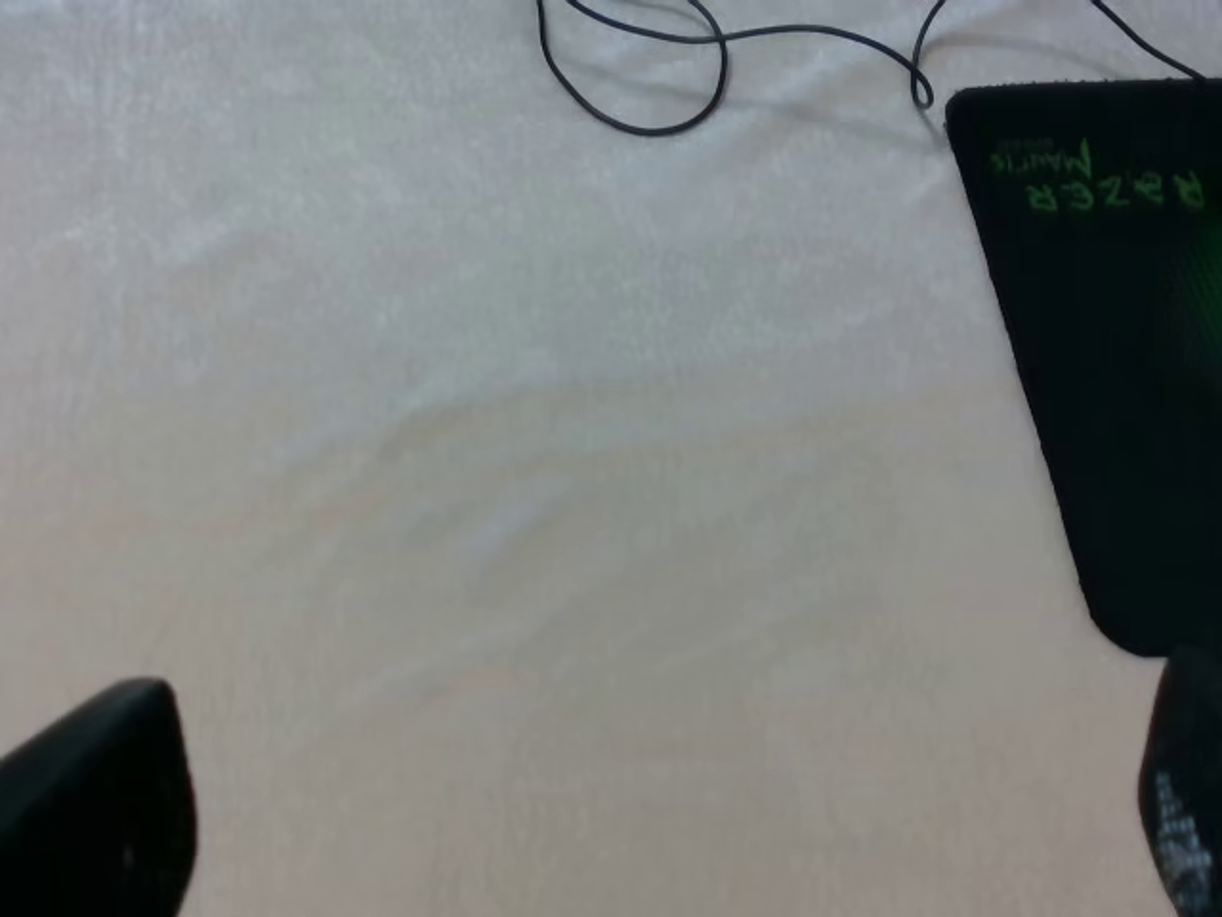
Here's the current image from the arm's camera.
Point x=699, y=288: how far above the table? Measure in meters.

approximately 0.000 meters

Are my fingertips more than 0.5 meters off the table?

no

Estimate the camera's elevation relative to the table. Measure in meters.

approximately 0.336 meters

